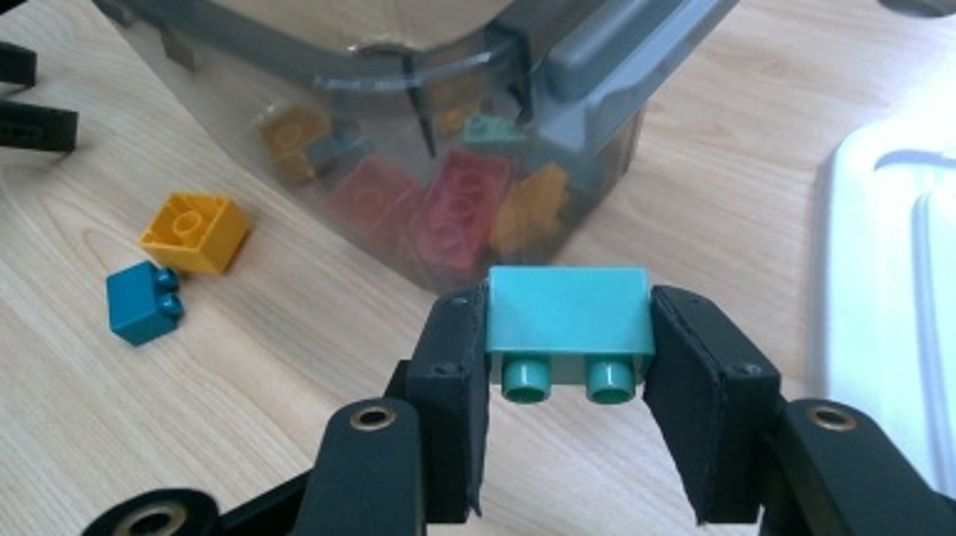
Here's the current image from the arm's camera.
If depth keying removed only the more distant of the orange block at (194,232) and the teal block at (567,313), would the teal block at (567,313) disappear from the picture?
No
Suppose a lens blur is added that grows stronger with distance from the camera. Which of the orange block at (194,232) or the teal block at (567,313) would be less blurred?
The teal block
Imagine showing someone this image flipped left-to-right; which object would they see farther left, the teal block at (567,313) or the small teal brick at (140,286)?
The teal block
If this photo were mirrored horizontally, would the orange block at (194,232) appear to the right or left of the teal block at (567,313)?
Right
